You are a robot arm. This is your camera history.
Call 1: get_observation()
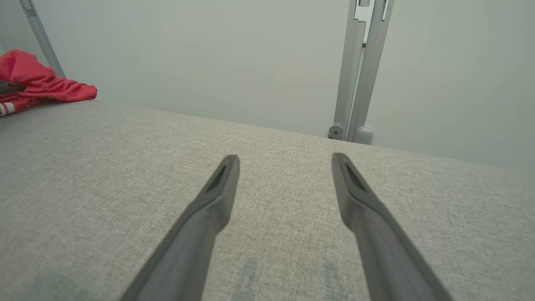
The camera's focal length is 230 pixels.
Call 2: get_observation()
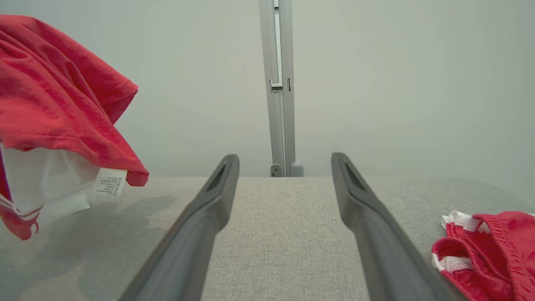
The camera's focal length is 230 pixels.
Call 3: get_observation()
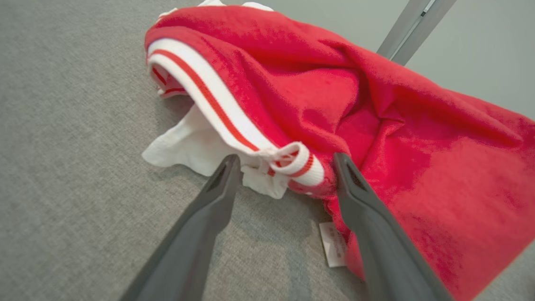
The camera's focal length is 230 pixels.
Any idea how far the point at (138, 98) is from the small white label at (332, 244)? 16.6 centimeters
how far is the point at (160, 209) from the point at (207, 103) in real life 7.1 centimeters
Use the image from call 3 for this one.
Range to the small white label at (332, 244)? 14.3 centimeters
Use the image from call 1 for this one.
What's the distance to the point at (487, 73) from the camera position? 39.7 centimeters
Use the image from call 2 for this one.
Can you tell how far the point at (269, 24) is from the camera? 57.7 centimeters
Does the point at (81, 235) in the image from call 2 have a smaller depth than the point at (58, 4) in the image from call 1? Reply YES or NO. YES
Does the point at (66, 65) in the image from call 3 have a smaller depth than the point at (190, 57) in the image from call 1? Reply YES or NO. YES
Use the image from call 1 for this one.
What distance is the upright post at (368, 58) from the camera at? 46.2 centimeters
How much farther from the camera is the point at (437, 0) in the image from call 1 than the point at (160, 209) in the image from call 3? 23.8 centimeters
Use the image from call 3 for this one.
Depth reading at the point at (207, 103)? 10.0 centimeters
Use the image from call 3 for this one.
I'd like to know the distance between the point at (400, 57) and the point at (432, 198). 51.9 centimeters
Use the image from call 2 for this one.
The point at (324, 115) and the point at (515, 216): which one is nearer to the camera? the point at (515, 216)
